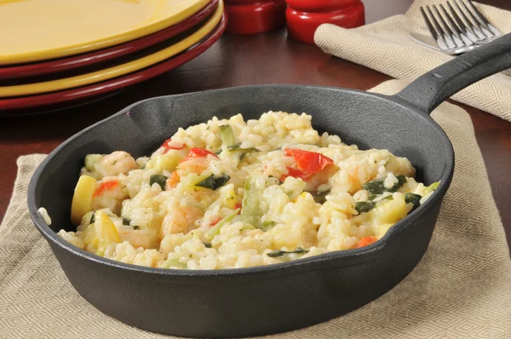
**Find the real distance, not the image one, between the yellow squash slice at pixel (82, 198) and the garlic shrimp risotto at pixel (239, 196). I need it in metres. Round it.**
0.08 metres.

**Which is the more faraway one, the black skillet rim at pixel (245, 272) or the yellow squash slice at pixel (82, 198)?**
The yellow squash slice.

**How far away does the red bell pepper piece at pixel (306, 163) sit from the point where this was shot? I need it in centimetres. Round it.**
56 centimetres.

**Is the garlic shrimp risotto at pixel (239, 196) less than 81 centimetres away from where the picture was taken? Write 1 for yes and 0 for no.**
1

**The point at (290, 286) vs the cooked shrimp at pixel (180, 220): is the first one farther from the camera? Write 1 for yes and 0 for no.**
0

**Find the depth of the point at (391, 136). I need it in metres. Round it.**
0.59 metres.

